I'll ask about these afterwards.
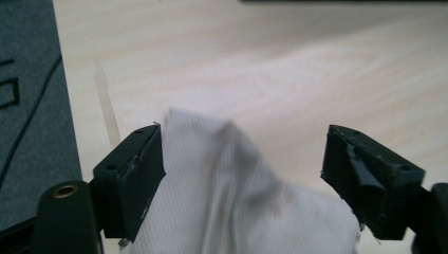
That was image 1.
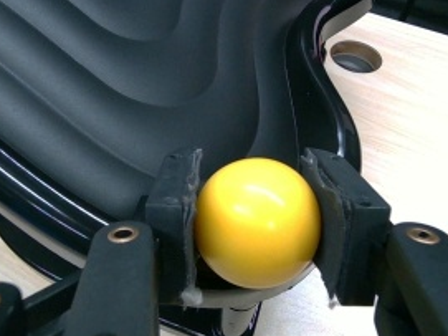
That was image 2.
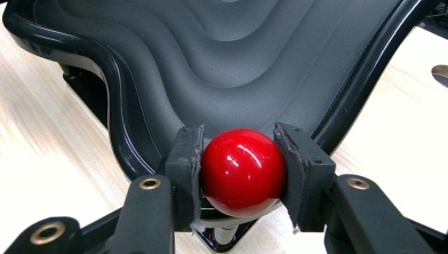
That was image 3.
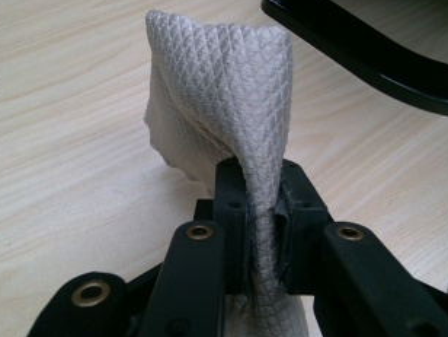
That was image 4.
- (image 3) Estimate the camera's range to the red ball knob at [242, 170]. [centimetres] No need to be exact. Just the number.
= 8
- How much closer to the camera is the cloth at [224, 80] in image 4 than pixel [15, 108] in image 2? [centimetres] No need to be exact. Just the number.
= 3
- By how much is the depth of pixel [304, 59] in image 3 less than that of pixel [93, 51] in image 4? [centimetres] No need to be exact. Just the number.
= 7
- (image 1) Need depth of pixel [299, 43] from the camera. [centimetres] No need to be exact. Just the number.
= 24
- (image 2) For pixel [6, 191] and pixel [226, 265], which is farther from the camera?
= pixel [6, 191]
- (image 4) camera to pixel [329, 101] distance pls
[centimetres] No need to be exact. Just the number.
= 23
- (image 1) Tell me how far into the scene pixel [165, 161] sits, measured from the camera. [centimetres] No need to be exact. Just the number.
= 20
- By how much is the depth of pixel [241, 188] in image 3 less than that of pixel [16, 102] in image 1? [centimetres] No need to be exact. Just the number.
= 78
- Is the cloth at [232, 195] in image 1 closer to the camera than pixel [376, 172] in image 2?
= Yes.
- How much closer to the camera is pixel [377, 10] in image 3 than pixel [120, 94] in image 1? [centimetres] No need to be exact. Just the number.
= 7
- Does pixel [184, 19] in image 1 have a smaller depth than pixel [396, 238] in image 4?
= No.
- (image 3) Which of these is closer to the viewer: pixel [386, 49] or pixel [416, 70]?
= pixel [386, 49]
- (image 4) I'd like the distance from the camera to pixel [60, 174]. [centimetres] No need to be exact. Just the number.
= 20
